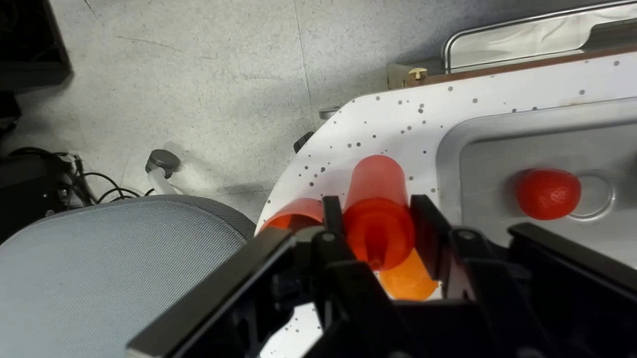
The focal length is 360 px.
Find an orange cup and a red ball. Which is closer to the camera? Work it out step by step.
Orange cup: at (376, 218), depth ≈ 14.8 cm
Red ball: at (549, 187), depth ≈ 28.3 cm
Depths: 14.8 < 28.3
Closer: orange cup
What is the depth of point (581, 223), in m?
0.32
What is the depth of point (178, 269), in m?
0.43
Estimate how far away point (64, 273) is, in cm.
46.5
